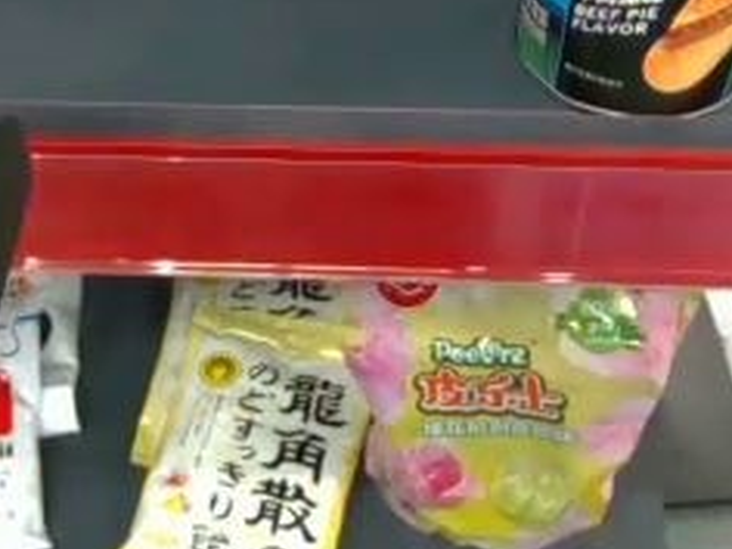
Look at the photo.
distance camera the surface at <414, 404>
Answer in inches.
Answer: Approx. 22.4 in
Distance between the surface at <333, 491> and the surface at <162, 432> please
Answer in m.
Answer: Approx. 0.115 m
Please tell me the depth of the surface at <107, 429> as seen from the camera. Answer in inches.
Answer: Approx. 26.9 in
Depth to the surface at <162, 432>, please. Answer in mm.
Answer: Approx. 662 mm
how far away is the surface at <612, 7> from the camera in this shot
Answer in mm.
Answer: Approx. 246 mm
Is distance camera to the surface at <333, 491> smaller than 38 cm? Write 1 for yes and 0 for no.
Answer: 0
